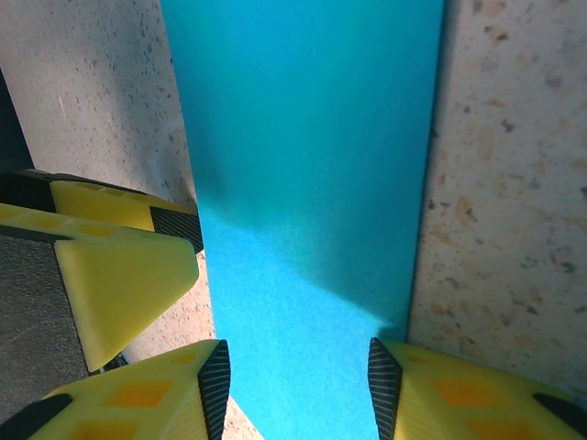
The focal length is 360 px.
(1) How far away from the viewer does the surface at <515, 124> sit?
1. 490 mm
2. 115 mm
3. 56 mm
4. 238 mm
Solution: 3
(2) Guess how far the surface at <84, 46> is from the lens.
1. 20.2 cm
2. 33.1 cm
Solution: 1
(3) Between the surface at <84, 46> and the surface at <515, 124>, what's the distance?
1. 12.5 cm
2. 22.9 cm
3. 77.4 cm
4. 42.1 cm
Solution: 2
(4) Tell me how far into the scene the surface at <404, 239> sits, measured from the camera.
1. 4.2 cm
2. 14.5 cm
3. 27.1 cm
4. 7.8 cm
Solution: 4
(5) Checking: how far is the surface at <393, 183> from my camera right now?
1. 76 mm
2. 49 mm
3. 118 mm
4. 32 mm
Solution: 1
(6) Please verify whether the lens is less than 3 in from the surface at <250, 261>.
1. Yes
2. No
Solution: 2
